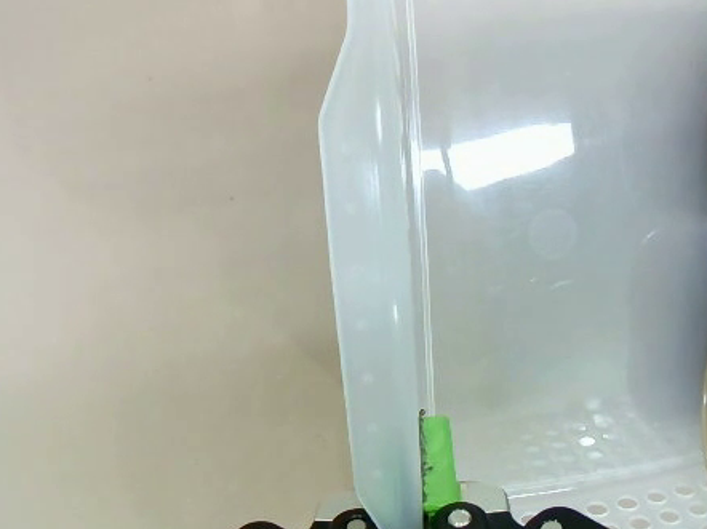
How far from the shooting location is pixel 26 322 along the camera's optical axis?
0.226 metres

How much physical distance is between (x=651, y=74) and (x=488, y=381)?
0.112 metres

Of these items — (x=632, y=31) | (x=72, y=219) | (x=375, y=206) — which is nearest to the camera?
(x=375, y=206)

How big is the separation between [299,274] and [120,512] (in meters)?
0.155

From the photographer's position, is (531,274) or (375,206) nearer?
(375,206)

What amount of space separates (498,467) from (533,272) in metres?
0.071

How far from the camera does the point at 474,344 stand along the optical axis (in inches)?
7.05

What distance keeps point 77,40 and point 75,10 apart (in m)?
0.012

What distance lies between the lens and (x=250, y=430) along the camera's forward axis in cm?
22.4

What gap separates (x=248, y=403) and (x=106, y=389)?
6.5cm

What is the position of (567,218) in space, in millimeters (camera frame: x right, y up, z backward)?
(65, 14, -169)

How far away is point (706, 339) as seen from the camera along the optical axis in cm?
17.6

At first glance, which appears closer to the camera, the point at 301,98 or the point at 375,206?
the point at 375,206

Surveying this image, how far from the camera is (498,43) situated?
15.8 cm

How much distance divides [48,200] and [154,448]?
113mm

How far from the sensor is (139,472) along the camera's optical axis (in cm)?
23.8

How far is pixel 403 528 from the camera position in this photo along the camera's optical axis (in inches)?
4.05

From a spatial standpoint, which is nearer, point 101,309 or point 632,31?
point 632,31

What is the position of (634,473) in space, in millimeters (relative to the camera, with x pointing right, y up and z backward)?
(104, -78, -188)

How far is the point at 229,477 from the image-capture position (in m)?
0.231

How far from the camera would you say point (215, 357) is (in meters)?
0.218

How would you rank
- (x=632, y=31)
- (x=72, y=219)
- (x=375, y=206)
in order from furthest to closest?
1. (x=72, y=219)
2. (x=632, y=31)
3. (x=375, y=206)

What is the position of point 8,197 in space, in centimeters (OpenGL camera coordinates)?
(-14.4, 2.8, -21.2)
